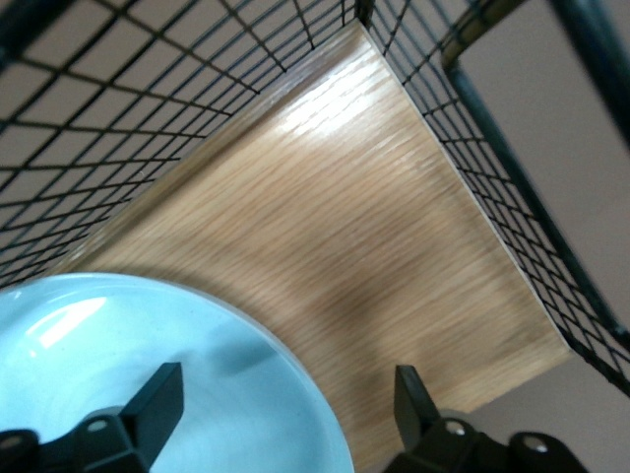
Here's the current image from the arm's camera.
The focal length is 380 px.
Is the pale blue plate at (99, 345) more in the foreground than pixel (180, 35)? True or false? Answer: true
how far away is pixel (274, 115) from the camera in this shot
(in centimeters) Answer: That's 13.8 centimeters.
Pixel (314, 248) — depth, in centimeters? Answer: Roughly 14.9 centimeters from the viewpoint.
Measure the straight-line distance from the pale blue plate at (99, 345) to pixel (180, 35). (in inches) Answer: 9.1 inches or so.
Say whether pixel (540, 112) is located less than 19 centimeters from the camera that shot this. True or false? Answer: false
